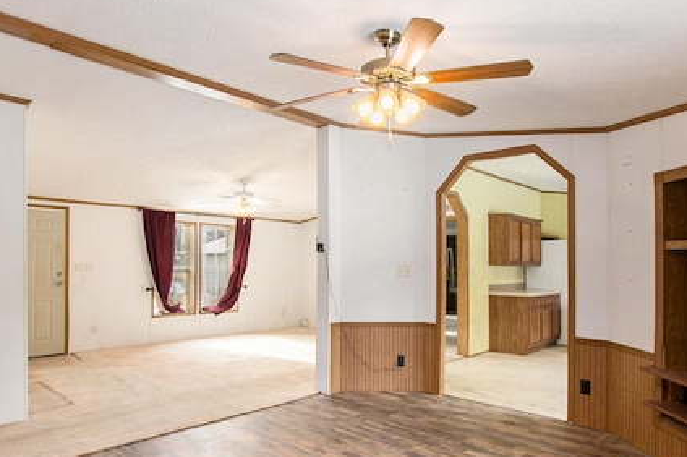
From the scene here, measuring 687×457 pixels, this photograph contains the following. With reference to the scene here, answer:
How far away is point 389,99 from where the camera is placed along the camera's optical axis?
2401 mm

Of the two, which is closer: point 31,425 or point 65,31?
point 65,31

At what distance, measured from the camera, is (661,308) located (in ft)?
10.2

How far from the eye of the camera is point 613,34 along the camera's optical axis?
243cm

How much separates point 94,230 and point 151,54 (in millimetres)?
4978

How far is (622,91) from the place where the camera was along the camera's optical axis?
3.09 meters

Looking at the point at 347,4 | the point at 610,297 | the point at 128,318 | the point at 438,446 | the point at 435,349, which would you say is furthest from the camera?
the point at 128,318

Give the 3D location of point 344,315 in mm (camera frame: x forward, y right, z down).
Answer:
(4281, 3, 846)

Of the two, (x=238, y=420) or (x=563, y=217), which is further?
(x=563, y=217)

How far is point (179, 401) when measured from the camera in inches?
156

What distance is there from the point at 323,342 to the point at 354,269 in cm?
76

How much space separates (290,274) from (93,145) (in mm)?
5433

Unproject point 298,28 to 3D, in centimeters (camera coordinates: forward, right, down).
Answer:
(245, -24, -103)

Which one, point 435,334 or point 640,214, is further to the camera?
point 435,334

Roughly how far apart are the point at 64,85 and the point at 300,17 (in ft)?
6.37

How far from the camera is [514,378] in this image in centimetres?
504

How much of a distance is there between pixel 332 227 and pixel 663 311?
8.66ft

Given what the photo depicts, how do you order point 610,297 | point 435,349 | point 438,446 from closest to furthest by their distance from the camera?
point 438,446 < point 610,297 < point 435,349

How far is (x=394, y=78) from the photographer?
2.41 m

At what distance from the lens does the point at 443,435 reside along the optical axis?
3.24 meters

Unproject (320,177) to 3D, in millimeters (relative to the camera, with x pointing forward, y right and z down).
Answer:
(4347, -229, -466)

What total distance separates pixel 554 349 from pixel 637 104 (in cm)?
471

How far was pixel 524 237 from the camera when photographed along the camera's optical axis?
7215 mm
